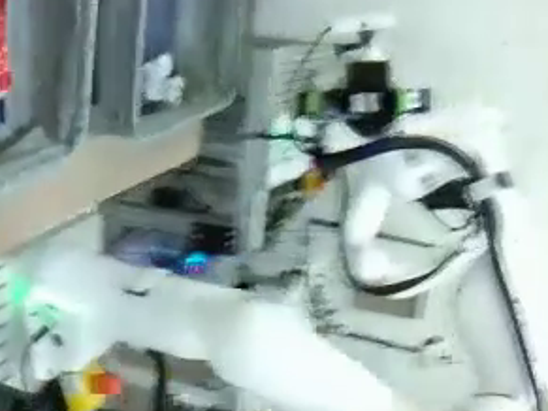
**Estimate the distance between the camera and the spot at (x=198, y=180). Say it as you would aloud.**
two hundred forty-five centimetres

**Which would the camera see as farther away: the spot at (x=518, y=149) or the spot at (x=315, y=372)?**
the spot at (x=518, y=149)

**Camera distance of the spot at (x=258, y=306)? Say it as you would aloud.**
eighty-five centimetres

**distance camera the spot at (x=6, y=279)
Say it as you would aloud.**
eighty-eight centimetres

**I need the actual distance from the spot at (x=258, y=306) to the spot at (x=315, y=372), not the on-screen one. Say it as you would aloud.**
eleven centimetres

**Based on this photo, what's the distance between the spot at (x=198, y=180) and the spot at (x=518, y=149)? Say it as you would aloud.**
one hundred eighty-three centimetres

**What distance is the spot at (x=407, y=38) from the camera at? Say it as you would aloud.**
three hundred forty-four centimetres

**Between the spot at (x=443, y=93) and the spot at (x=407, y=38), how far is it? Say it as you would aloud.**
thirty-three centimetres

